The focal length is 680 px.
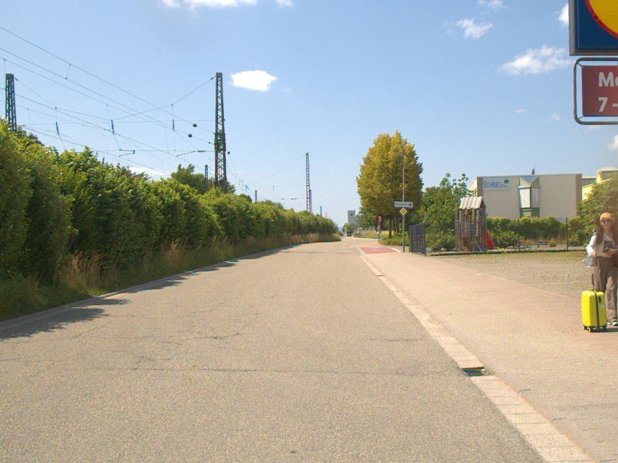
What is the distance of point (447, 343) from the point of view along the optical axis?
935 centimetres

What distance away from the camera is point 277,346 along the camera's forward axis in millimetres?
9020

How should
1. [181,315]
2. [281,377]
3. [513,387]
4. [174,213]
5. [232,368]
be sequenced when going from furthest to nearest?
[174,213], [181,315], [232,368], [281,377], [513,387]

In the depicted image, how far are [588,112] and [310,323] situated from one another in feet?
17.3

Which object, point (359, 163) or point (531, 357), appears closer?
point (531, 357)

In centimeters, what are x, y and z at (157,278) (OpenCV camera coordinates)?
(-460, 135, 2097)

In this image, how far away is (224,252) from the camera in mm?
34861

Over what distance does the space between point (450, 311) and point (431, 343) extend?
3.38 metres

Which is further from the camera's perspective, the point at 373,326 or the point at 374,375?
the point at 373,326

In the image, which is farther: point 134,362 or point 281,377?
point 134,362

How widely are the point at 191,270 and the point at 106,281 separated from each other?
25.4 feet

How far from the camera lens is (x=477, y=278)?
62.1 feet

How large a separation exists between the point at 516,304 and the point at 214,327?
5.75m

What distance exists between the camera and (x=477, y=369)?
25.3 feet

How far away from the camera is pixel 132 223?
20.1 m

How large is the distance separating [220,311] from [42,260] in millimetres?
4580

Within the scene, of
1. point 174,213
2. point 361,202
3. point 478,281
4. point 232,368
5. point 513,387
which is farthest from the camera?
point 361,202

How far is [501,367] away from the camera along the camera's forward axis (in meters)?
7.47

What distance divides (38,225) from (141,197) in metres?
7.96

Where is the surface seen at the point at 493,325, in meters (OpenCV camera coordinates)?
(2.84, 1.39, 10.37)

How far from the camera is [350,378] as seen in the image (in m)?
7.00

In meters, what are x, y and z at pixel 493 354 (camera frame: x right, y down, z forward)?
(2.23, 1.42, 8.15)

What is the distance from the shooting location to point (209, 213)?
34.8 meters
